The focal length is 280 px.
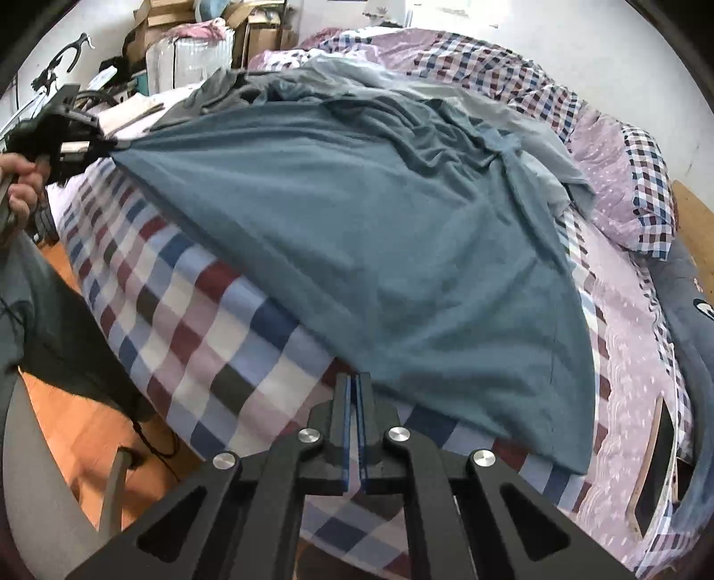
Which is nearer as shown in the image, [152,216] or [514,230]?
[152,216]

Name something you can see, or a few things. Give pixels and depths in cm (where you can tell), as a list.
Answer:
- dark blue cushion [687, 312]
- large teal garment [379, 232]: 18.7 cm

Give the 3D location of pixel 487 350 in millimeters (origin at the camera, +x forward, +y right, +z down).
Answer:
(151, 82, 24)

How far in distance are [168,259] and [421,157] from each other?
11.48 inches

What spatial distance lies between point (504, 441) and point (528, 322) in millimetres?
90

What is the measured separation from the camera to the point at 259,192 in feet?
0.62

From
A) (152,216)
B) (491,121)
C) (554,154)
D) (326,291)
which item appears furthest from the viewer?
(491,121)

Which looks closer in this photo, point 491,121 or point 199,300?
point 199,300

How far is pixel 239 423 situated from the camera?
0.451ft

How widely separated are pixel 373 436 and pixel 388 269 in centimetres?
11.3

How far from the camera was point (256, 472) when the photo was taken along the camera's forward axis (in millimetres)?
65

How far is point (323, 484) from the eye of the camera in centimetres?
6.5

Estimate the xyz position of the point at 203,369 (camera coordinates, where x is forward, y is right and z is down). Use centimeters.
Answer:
(14.6, -9.0, 3.6)

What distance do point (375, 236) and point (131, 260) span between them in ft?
0.65

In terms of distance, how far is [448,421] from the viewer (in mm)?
127

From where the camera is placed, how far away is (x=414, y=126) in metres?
0.35

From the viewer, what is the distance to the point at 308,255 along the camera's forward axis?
16.5 centimetres

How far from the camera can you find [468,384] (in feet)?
0.45
